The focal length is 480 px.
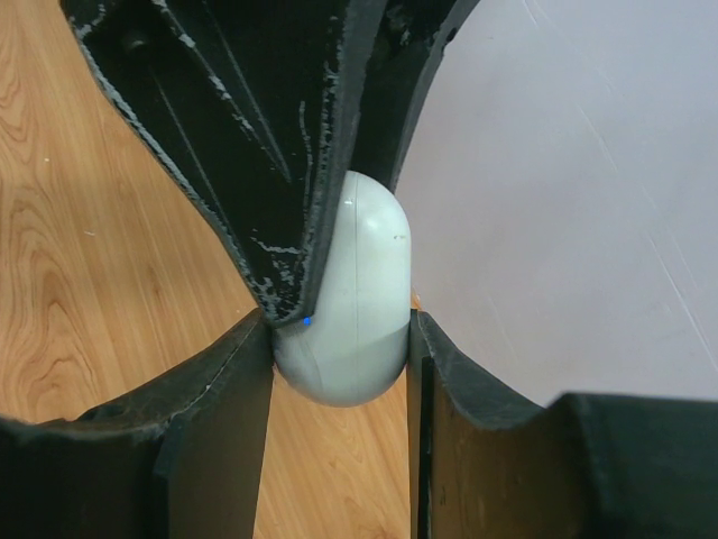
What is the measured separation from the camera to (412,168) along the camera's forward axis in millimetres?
499

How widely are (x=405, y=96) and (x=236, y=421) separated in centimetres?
9.5

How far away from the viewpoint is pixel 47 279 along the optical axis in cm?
32.6

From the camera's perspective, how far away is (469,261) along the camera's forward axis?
469 millimetres

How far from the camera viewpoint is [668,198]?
33.9cm

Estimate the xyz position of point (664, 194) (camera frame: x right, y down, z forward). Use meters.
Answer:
(0.216, -0.053, 0.341)

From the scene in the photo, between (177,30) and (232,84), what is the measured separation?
15mm

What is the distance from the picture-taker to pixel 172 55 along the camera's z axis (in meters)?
0.10

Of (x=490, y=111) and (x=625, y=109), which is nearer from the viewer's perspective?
(x=625, y=109)

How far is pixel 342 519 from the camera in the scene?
38.7 centimetres

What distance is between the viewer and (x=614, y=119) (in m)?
0.35

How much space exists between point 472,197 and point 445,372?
381mm

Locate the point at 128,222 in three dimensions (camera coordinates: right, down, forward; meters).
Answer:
(-0.180, -0.036, 0.372)

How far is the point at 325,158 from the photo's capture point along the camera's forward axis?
0.10m

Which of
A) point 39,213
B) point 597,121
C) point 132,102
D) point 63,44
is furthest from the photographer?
point 63,44

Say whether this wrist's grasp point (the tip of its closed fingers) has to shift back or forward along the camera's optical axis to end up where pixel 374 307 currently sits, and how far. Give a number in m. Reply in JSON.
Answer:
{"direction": "back", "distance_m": 0.024}

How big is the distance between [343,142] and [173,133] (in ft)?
0.13

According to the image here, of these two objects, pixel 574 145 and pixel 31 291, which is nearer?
pixel 31 291

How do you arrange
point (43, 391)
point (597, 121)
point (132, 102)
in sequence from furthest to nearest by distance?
point (597, 121) → point (43, 391) → point (132, 102)

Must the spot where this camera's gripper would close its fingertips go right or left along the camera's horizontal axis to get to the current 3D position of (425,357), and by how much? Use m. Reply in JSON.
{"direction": "right", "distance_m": 0.022}

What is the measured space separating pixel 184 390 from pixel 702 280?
36.6cm

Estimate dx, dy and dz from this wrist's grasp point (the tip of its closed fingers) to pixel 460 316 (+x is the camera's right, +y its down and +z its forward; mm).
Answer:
(110, 30, 340)

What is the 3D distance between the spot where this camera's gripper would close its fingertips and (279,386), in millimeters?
266

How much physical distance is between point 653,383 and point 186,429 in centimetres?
39.3

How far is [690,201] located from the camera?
33.0 centimetres

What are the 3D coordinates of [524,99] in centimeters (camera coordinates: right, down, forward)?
(13.8, -14.2, 40.0)

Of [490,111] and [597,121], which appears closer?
[597,121]
